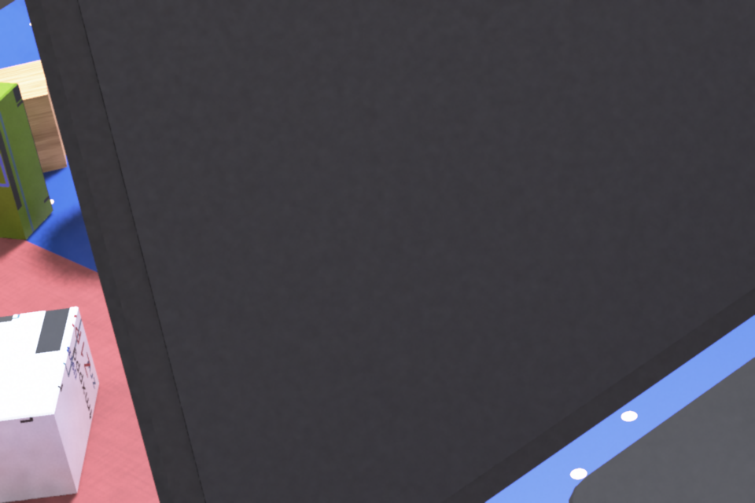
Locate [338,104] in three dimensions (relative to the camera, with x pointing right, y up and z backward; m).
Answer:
(-0.010, 0.038, -0.540)

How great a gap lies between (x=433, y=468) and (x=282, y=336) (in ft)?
0.268

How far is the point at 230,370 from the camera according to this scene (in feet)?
1.787

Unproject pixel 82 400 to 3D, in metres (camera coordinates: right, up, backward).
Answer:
(-0.127, -0.064, -0.894)

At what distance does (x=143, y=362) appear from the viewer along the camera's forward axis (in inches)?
20.66

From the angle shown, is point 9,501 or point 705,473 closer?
point 705,473

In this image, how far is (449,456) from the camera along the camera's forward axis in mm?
613

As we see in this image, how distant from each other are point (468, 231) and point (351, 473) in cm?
7.6

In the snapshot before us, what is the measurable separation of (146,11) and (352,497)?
169 mm

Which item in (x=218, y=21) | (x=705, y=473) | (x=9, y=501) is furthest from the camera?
(x=9, y=501)

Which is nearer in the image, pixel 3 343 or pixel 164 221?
pixel 164 221

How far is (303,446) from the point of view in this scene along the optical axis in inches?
22.49

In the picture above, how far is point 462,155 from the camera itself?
1.890 ft

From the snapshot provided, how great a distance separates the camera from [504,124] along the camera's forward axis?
58.3cm

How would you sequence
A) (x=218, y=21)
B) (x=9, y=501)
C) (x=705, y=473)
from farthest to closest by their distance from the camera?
(x=9, y=501)
(x=705, y=473)
(x=218, y=21)

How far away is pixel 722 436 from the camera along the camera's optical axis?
814 mm

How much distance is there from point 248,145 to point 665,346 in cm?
19.7

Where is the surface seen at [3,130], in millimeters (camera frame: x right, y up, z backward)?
(-184, 60, -1023)

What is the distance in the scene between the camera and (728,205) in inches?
26.11

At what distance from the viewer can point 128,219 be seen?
507mm

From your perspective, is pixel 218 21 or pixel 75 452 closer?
pixel 218 21

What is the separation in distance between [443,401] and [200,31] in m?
0.153

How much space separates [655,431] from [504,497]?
0.066m
